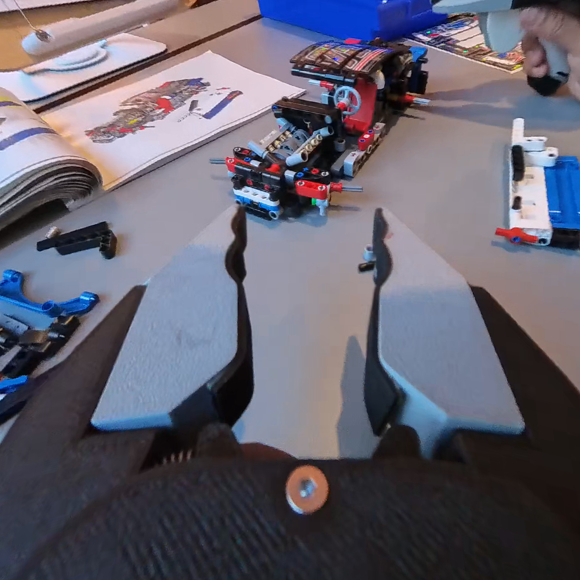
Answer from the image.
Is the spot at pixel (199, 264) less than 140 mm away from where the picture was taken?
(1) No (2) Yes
2
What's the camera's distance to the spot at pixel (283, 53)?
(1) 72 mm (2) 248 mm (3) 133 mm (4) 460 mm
4
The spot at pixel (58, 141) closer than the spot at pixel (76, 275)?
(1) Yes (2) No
2
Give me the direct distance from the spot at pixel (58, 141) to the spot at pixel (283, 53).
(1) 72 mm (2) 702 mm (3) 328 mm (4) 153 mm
3
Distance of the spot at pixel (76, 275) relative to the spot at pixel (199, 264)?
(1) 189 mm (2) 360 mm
1
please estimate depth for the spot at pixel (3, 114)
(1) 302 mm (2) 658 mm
1
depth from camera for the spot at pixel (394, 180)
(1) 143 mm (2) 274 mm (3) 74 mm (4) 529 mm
2
